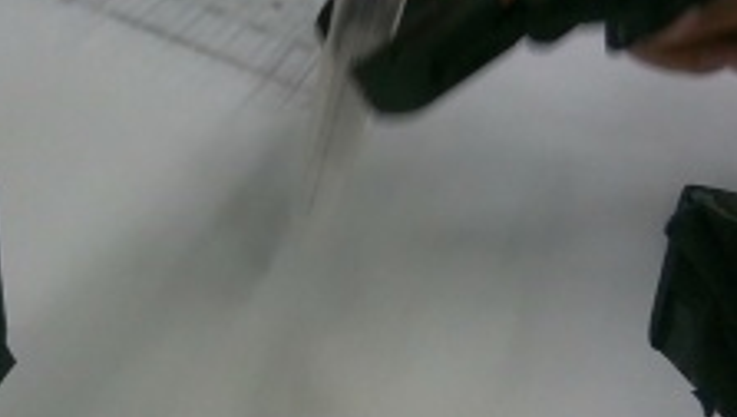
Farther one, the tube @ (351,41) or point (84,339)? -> point (84,339)
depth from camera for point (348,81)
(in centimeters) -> 18.6 cm
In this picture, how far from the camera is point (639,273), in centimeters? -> 33.1 cm
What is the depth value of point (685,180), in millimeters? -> 386 mm
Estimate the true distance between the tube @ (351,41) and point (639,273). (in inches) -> 8.1 in
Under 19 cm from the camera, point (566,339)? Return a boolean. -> false
